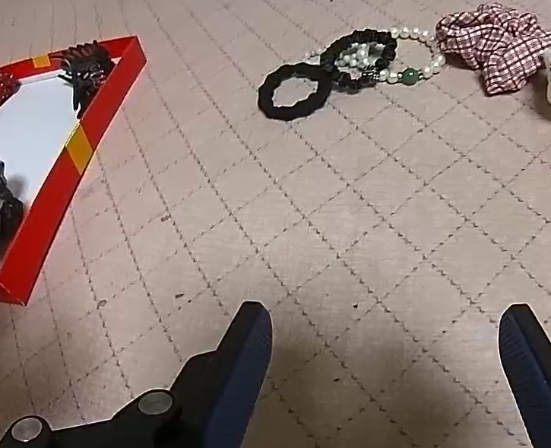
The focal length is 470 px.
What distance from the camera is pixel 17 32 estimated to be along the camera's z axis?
1.926ft

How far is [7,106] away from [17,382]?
1.052 feet

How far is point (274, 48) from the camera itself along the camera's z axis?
0.38 metres

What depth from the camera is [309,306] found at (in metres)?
0.23

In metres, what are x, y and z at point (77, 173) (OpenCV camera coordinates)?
(-0.152, -0.035, 0.332)

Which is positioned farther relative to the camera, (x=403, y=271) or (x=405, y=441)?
(x=403, y=271)

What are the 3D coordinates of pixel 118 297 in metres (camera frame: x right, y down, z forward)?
(-0.094, 0.044, 0.264)

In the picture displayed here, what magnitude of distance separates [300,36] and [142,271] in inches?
9.41

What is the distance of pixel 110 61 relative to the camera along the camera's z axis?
14.98 inches

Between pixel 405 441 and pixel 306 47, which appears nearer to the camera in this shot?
pixel 405 441

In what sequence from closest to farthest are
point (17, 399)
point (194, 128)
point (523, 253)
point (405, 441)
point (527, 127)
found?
1. point (405, 441)
2. point (523, 253)
3. point (17, 399)
4. point (527, 127)
5. point (194, 128)

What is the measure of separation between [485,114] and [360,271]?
0.14 metres

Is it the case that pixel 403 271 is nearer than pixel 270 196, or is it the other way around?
pixel 403 271

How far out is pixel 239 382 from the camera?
9.1 cm

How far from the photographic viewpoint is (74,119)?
0.39 m

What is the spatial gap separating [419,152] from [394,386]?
147 millimetres

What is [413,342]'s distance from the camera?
0.21 m

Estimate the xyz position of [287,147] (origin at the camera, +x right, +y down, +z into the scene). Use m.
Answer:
(0.007, -0.050, 0.306)

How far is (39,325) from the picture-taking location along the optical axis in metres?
0.27

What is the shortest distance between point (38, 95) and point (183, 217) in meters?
0.27

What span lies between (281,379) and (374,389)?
0.143 feet

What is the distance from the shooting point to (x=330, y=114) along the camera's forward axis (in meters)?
0.32

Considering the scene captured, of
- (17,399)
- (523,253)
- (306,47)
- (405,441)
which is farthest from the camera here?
(306,47)
